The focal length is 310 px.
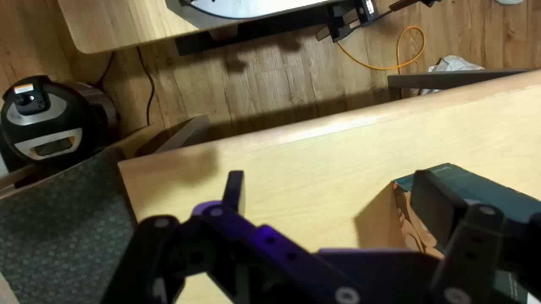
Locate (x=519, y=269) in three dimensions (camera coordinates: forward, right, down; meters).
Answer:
(0.114, 0.091, 0.043)

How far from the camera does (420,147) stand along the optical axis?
539mm

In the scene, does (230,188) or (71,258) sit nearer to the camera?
(230,188)

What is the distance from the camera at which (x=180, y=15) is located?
0.424m

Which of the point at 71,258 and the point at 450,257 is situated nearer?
the point at 450,257

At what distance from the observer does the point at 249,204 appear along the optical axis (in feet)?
1.722

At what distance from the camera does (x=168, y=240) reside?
0.099 meters

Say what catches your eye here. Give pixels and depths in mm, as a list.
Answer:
- bag (486, 185): 437 mm

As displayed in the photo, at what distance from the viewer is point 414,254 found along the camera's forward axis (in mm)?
98

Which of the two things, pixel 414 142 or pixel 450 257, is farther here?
pixel 414 142

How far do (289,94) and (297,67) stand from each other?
11.0 centimetres

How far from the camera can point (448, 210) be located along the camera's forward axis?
12.9 centimetres

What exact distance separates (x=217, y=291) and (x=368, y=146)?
1.213ft

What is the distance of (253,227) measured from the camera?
0.099m

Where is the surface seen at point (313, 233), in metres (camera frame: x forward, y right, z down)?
(0.551, 0.073, 0.144)

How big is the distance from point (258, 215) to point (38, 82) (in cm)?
83.6

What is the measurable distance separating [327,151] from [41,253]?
0.792 m

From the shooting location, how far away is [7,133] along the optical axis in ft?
3.068
